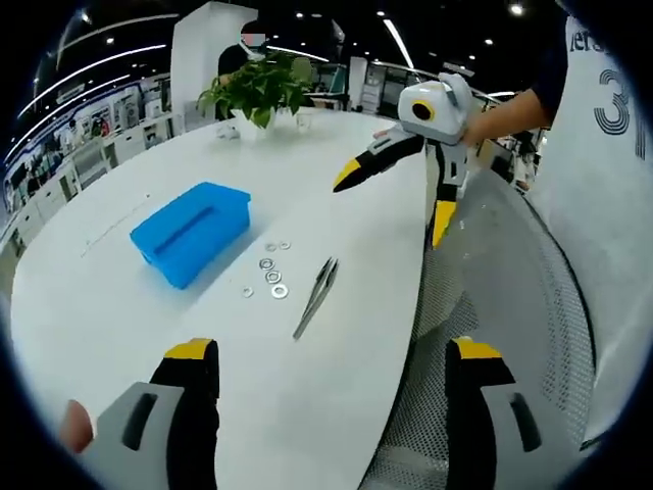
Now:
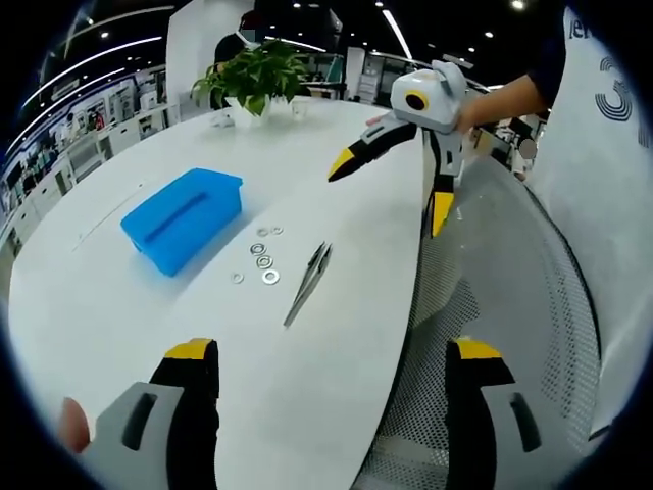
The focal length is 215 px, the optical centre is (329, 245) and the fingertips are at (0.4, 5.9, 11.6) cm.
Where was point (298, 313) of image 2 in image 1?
[307, 326]
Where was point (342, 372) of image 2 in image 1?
[348, 382]
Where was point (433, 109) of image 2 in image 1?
[439, 120]
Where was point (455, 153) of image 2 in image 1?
[460, 164]
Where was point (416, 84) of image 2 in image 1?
[423, 94]
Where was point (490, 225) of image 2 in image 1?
[491, 236]
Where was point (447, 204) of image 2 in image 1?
[449, 213]
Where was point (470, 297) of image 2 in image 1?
[471, 310]
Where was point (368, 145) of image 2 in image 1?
[375, 156]
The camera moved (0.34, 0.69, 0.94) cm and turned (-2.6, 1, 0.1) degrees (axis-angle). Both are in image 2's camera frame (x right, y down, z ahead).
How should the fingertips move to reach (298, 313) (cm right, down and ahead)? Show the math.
Match in image 1: (307, 326)
Lens distortion: small
With the camera's turn undone = (307, 326) rotated by (2.6, -1, -0.1) degrees = (304, 315)
Parallax in x = 304 - 298 = 6 px, too small to triangulate
Estimated depth ~ 20.5 cm
Right of the camera ~ -3.1 cm
Down from the camera ~ 6.8 cm
From the fingertips = (right, down, depth) - fingertips = (-3.1, 6.8, 20.5) - (0.4, 5.9, 11.6) = (-3.5, 0.9, 8.9) cm
Would the fingertips close on that exact spot? no
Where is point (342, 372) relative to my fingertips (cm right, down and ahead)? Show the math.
Match in image 1: (348, 382)
Lens distortion: too large to triangulate
Estimated depth ~ 16.7 cm
Right of the camera ~ 1.1 cm
Down from the camera ~ 11.2 cm
From the fingertips = (right, down, depth) - fingertips = (1.1, 11.2, 16.7) - (0.4, 5.9, 11.6) = (0.7, 5.3, 5.1) cm
Would the fingertips close on that exact spot? no
